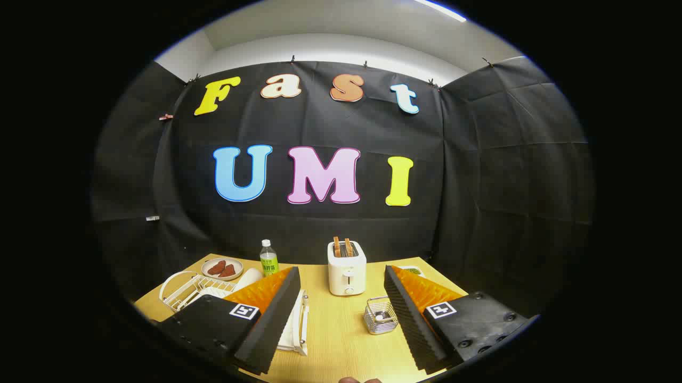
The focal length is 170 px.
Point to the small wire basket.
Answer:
[380, 315]

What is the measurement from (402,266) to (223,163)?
3.368ft

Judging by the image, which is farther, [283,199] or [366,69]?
[366,69]

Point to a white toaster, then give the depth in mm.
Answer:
(347, 270), 482 mm

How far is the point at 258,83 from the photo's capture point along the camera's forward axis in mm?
687

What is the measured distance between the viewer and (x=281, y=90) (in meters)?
0.726

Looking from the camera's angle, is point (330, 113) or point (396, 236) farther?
point (396, 236)

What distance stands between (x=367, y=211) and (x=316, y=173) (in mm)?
331

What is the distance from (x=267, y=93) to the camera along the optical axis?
0.709 metres

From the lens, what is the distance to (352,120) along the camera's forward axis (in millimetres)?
825

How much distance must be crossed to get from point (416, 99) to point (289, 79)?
2.661 feet

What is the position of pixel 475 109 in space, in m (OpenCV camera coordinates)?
(0.810, -0.639, 0.714)

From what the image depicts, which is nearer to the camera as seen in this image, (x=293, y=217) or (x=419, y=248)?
(x=293, y=217)

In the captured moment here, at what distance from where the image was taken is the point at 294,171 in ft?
2.508

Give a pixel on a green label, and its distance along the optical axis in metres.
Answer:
[271, 264], 0.512 metres

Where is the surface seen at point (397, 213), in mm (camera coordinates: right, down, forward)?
(280, 89, 913)

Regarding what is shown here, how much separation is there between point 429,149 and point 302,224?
0.875 m

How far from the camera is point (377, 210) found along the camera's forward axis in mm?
882

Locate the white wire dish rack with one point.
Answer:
(186, 290)

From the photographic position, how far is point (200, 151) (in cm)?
64.2

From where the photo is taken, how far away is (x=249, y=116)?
695 millimetres

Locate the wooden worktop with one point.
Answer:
(330,340)
